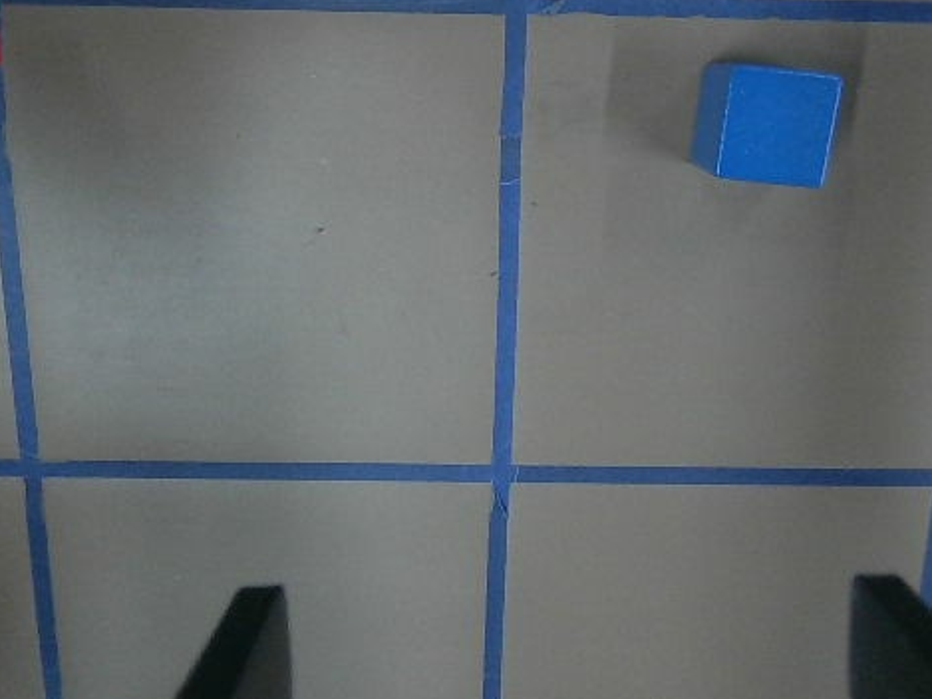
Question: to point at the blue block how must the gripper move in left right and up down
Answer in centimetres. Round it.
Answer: 10 cm to the right and 10 cm up

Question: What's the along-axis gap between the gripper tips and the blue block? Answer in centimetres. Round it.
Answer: 25 cm

